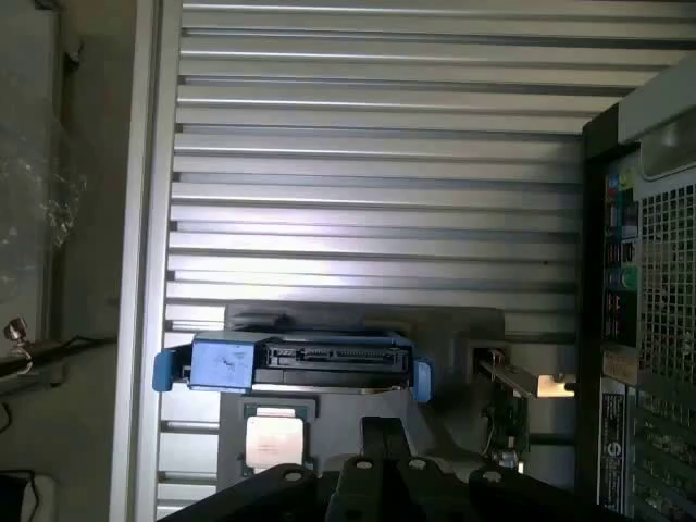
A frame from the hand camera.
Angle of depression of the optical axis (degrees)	87 deg
